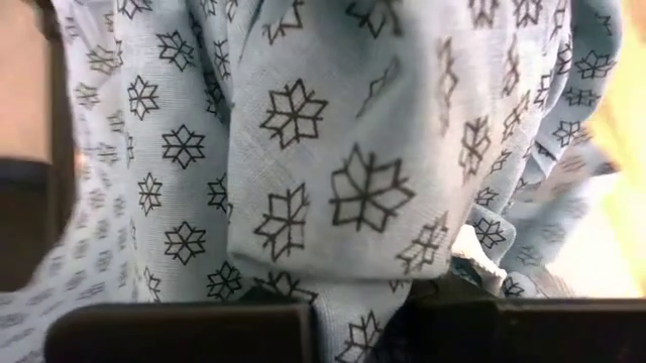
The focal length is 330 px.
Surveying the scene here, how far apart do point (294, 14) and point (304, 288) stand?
49mm

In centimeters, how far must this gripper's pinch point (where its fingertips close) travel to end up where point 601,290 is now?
15.4

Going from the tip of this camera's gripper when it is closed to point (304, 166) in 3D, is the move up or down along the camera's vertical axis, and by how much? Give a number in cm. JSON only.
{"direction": "up", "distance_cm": 2.1}

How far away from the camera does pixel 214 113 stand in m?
0.090

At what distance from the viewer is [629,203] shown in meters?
0.196

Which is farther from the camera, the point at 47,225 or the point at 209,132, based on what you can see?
the point at 47,225

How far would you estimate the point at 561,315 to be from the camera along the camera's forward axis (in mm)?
34

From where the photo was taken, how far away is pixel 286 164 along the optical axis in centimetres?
6.2

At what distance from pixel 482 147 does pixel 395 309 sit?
0.115 ft

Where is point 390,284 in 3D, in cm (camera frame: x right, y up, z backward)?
(1.3, -1.9, -6.2)

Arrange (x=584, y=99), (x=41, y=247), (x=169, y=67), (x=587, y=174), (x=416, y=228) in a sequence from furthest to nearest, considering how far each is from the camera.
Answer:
(x=41, y=247), (x=587, y=174), (x=584, y=99), (x=169, y=67), (x=416, y=228)

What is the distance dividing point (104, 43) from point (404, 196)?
20.1cm

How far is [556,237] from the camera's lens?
6.16 inches

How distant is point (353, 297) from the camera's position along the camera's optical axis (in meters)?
0.061

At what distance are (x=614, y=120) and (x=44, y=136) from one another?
381 millimetres

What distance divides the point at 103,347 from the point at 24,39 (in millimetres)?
308

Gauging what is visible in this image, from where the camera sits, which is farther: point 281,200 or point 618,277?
point 618,277

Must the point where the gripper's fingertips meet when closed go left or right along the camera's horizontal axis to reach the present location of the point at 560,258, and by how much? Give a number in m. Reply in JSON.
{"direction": "right", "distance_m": 0.109}

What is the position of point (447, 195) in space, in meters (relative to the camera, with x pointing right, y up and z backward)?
(0.023, -0.003, -0.061)

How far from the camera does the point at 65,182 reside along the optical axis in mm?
224

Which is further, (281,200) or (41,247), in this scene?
(41,247)

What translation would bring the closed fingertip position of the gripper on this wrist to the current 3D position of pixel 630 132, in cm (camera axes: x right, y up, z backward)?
(18.1, 4.8, -9.2)

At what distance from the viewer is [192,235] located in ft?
0.296

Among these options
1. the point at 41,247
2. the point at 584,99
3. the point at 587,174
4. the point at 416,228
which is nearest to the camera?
the point at 416,228

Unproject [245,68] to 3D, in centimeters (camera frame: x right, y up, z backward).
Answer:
(-1.4, 2.1, -6.2)

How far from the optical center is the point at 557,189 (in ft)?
0.513

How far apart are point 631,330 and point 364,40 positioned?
52mm
